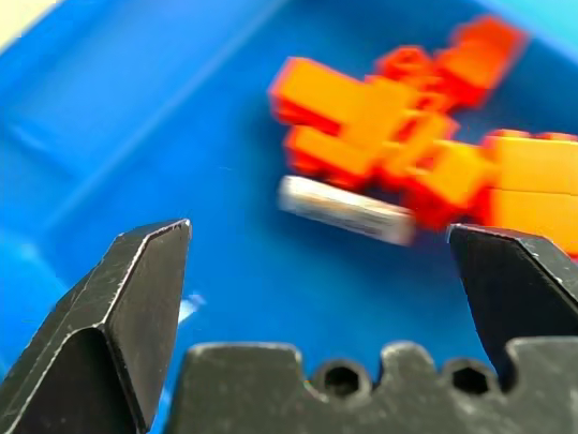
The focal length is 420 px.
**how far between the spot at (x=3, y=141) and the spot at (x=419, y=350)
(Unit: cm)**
~17.4 cm

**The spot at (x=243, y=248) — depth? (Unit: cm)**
~15.6 cm

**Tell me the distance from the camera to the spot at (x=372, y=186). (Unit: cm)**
~15.7 cm

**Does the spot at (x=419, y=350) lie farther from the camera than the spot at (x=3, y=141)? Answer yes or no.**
No

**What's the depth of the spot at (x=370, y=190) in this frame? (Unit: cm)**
~15.7 cm

